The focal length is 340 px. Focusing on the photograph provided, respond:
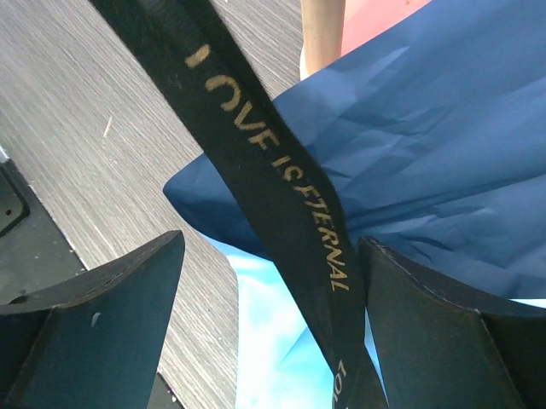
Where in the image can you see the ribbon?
(264,170)

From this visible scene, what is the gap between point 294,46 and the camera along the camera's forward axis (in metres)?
0.337

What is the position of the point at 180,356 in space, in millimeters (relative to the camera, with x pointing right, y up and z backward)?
(-79, -129, -279)

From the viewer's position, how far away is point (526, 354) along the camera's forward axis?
53mm

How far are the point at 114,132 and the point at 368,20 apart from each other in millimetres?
270

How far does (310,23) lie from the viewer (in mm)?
228

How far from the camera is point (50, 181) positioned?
1.108 ft

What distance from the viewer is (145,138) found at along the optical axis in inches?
13.17

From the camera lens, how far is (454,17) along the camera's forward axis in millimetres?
121

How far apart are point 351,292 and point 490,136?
104 mm

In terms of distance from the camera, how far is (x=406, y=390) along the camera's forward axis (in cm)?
9.5

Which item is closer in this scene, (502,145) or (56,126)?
(502,145)

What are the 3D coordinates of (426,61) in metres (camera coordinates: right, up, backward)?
(0.059, 0.056, -0.130)

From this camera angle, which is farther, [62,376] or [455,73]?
[455,73]

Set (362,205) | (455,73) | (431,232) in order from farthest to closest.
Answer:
(431,232) > (362,205) > (455,73)

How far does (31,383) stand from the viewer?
62mm

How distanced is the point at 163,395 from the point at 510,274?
0.297 m

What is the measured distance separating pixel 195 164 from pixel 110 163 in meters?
0.203
